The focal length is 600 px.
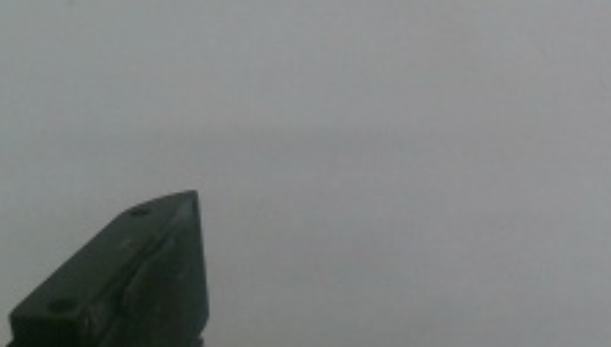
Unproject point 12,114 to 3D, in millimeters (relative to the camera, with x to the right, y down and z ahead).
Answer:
(-79, -16, 174)

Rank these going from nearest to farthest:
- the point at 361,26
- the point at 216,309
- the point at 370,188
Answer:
the point at 216,309 → the point at 370,188 → the point at 361,26

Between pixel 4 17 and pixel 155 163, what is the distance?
75 millimetres

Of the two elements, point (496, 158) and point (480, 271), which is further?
point (496, 158)

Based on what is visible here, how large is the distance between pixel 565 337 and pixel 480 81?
0.305 feet

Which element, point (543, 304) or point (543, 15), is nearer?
point (543, 304)

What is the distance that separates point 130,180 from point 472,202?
93 millimetres

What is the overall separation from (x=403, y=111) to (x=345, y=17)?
0.153 ft

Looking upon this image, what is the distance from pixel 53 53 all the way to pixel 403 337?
13.3 centimetres

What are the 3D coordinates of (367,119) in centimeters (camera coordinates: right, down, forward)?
(1.9, -1.6, 18.3)

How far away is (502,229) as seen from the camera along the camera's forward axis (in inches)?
6.35

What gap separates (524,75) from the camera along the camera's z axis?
0.669ft

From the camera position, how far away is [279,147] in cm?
17.4

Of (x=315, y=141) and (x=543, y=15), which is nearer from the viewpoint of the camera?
(x=315, y=141)

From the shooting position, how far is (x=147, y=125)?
6.90 inches

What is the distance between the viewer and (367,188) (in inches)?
6.58

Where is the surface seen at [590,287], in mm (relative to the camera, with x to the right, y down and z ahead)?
(77, 31, 151)

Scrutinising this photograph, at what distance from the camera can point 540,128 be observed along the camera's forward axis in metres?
0.19

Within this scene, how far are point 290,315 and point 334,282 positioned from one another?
14mm

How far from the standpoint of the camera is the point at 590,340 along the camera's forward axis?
14.1 centimetres

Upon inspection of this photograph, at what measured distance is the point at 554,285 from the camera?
0.15 m

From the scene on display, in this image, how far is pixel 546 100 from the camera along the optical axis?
19.7cm

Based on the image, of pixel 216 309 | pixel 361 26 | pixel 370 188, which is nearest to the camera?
pixel 216 309
